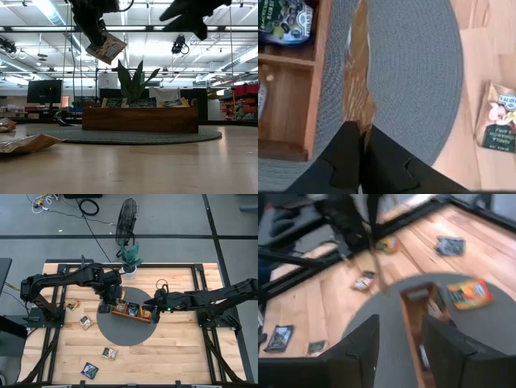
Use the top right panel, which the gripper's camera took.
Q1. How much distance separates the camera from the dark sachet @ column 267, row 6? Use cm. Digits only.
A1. 22.6

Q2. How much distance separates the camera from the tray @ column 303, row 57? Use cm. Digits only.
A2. 25.4

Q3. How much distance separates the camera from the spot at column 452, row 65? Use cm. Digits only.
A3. 34.0

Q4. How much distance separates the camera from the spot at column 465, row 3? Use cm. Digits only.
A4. 35.2

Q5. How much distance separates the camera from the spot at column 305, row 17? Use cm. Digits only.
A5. 25.7

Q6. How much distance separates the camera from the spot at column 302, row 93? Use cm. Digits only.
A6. 27.7

